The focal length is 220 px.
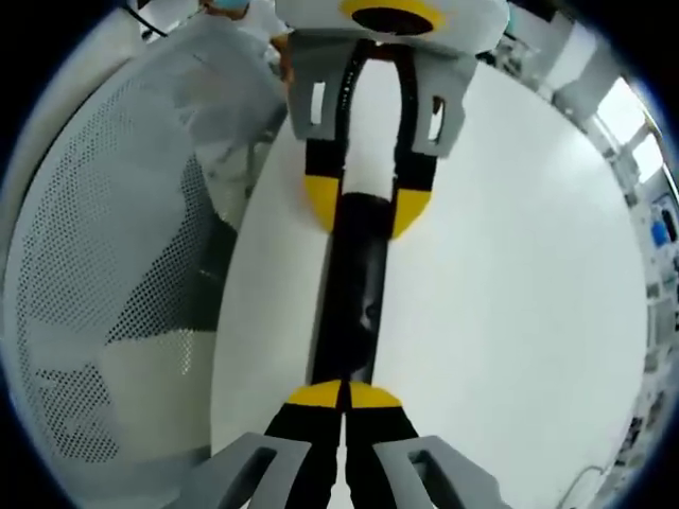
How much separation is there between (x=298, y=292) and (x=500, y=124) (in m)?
0.375

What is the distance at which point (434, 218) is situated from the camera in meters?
0.175

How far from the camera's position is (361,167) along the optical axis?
0.608ft

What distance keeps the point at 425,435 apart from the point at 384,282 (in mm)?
128

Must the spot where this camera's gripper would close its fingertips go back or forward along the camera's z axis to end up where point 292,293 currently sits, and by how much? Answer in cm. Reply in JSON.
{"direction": "forward", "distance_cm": 2.8}

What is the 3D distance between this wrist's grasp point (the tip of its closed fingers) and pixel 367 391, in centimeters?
3.8

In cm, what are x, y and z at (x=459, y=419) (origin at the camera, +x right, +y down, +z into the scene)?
(9.7, 12.1, 13.5)

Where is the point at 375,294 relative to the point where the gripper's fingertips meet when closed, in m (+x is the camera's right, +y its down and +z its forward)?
(0.011, -0.040, 0.018)

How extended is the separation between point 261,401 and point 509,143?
1.367 feet

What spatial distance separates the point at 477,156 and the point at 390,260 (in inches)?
6.98

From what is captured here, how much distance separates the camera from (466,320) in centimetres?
15.5

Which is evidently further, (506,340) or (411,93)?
(506,340)

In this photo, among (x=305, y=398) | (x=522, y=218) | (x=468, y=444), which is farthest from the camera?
(x=522, y=218)

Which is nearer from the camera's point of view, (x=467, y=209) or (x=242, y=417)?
(x=242, y=417)

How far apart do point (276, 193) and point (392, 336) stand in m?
0.146

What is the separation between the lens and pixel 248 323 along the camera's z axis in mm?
149

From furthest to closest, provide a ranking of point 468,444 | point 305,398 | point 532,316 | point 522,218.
point 522,218
point 532,316
point 468,444
point 305,398

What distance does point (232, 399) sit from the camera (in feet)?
0.441

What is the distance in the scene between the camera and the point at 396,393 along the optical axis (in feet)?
0.462

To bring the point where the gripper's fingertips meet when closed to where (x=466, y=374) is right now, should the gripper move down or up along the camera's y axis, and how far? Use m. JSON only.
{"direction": "down", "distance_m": 0.027}

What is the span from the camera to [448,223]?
6.87 inches

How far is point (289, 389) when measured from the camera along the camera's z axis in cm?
13.9

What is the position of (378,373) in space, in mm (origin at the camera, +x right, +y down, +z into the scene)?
(26, 72, 145)

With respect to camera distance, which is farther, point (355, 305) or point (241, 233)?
point (241, 233)

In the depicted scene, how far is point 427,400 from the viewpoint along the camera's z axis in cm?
14.0

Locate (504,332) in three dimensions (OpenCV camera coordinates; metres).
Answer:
(0.142, 0.053, 0.153)

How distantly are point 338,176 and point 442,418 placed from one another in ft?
0.625
